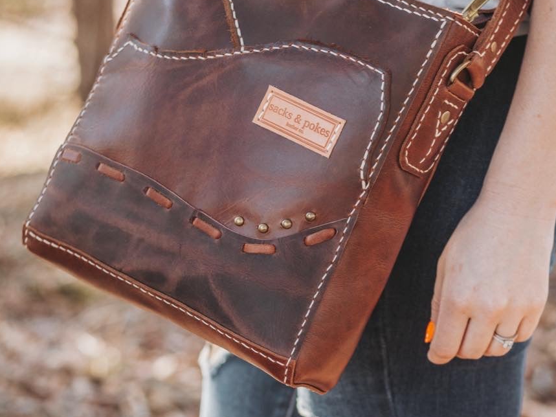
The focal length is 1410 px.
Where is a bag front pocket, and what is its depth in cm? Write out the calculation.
Pixel: (243, 129)
Edges: (84, 110), (375, 147)
Size in pixels = √((375 - 84)² + (147 - 110)²) = 293 px
True size ≈ 22.6 cm
Depth = focal length · true size / size in pixels = 1410 · 22.6 / 293 = 108.8 cm
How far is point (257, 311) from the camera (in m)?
1.08
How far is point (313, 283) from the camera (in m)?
1.06
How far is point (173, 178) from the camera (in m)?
1.10
